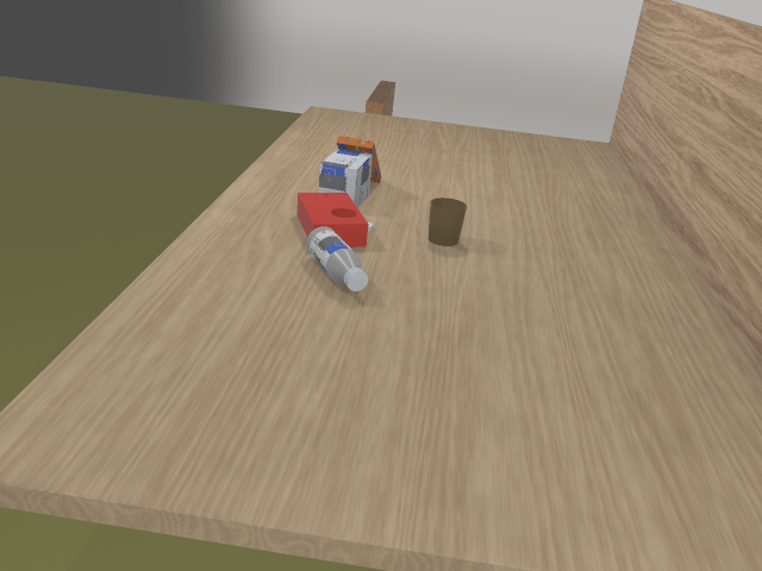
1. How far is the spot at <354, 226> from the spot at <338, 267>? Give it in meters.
about 0.153 metres
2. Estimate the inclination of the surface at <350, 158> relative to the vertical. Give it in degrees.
about 90 degrees
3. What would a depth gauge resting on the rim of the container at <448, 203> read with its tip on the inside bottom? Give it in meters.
about 0.061 metres
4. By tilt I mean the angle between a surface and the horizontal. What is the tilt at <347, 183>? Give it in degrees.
about 90 degrees
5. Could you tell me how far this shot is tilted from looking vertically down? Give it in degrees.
about 64 degrees
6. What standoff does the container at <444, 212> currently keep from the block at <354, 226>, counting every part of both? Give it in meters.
about 0.109 metres
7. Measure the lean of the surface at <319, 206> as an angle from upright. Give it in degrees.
about 90 degrees
